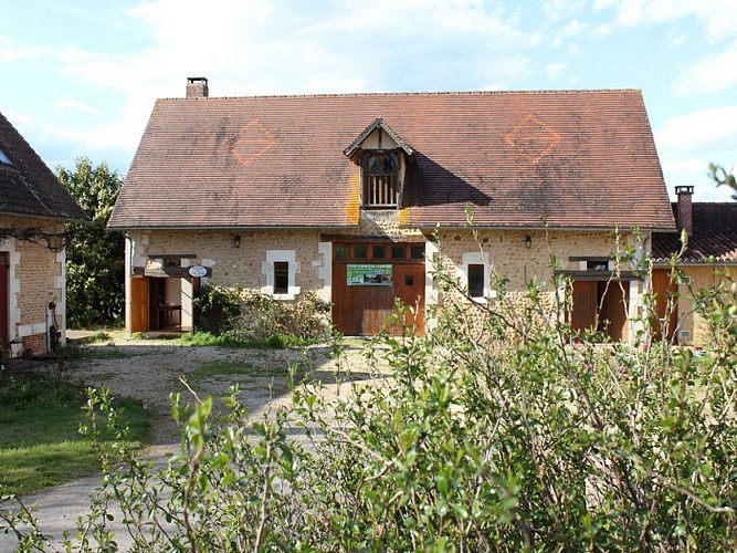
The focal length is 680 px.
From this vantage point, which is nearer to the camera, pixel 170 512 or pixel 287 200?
pixel 170 512

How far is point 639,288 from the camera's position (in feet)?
48.6

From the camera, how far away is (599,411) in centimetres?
278

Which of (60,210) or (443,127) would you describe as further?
(443,127)

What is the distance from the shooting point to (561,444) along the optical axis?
103 inches

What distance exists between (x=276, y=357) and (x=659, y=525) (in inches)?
432

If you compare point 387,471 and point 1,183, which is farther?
point 1,183

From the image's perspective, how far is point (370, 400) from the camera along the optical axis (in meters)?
3.11

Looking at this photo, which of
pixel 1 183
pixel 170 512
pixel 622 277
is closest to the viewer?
pixel 170 512

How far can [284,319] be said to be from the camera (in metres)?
15.5

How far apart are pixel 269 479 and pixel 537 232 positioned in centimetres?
1365

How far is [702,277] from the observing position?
47.5 feet

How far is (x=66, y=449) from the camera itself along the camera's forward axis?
6609 mm

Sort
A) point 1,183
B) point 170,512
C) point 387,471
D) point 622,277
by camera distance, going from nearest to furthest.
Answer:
point 387,471 → point 170,512 → point 1,183 → point 622,277

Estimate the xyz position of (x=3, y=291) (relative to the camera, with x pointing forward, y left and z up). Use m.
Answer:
(11.57, 6.20, -0.25)

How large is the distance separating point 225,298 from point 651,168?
10.2 m

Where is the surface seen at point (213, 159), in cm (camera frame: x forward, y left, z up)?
(1703, 387, 292)

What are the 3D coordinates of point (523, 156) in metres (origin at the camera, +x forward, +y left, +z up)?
(16.30, -3.71, 2.87)

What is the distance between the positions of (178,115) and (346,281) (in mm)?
6789

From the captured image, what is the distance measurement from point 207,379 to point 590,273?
8.70 m

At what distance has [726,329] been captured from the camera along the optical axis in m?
2.30

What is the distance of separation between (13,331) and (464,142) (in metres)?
10.7

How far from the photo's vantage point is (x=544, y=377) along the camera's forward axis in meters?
2.84
